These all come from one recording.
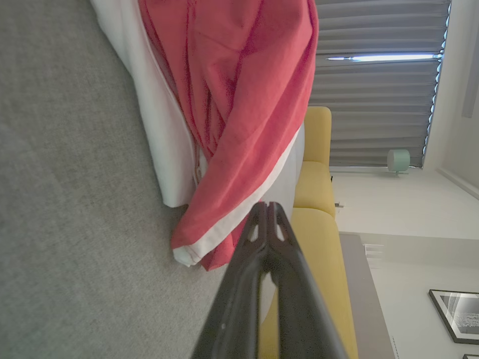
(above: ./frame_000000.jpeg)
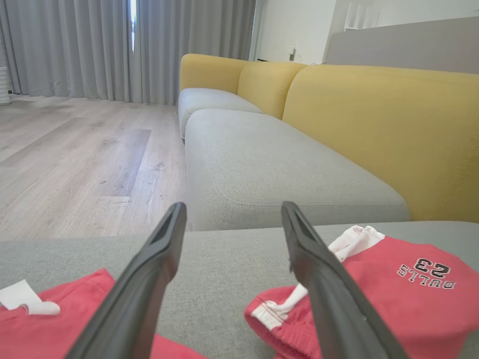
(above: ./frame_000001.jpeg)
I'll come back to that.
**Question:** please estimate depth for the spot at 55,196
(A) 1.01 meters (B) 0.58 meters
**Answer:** A

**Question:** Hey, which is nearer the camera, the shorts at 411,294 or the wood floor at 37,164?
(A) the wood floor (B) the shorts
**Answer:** B

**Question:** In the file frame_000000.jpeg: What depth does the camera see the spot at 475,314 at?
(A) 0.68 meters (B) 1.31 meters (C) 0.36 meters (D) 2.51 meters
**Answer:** B

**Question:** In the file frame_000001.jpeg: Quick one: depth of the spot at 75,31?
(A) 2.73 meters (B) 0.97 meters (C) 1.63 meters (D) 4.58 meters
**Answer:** A

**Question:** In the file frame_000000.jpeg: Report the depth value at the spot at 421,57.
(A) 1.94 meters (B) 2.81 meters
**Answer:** B

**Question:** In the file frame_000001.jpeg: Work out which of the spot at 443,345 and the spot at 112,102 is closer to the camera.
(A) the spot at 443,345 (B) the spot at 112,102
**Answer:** A

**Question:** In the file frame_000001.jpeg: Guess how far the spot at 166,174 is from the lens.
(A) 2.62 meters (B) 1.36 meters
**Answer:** B

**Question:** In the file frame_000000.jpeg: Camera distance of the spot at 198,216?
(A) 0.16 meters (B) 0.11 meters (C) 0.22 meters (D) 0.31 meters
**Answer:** A

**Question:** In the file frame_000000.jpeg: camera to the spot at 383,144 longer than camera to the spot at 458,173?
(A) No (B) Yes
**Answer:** B

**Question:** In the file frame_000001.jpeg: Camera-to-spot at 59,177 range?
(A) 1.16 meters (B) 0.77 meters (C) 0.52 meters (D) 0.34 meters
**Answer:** A

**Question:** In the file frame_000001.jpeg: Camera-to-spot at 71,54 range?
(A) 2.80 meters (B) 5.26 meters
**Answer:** A

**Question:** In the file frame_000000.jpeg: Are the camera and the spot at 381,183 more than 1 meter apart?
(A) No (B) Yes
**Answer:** B

